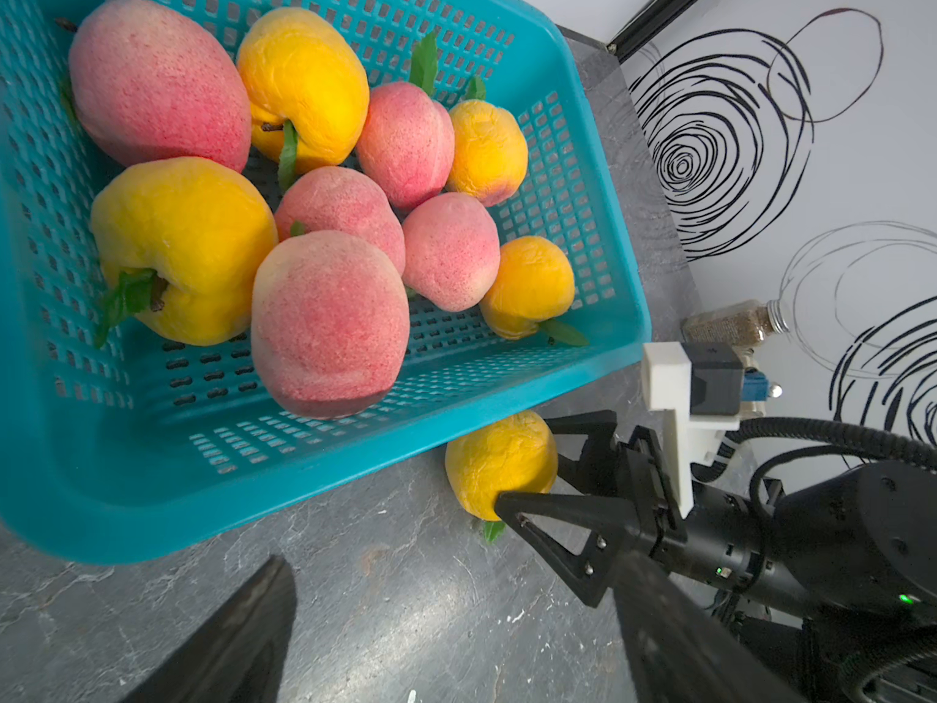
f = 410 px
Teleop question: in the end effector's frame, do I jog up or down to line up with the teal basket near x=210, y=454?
down
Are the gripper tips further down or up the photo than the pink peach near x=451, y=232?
down
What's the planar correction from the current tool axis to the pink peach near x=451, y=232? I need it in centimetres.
left 0.1 centimetres, up 2.7 centimetres
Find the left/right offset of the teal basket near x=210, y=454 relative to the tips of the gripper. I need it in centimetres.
left 9.8 centimetres
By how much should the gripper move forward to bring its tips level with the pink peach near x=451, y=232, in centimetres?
19.9 centimetres
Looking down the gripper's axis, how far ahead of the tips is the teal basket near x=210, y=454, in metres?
0.066 metres
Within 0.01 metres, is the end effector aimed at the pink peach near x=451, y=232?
no
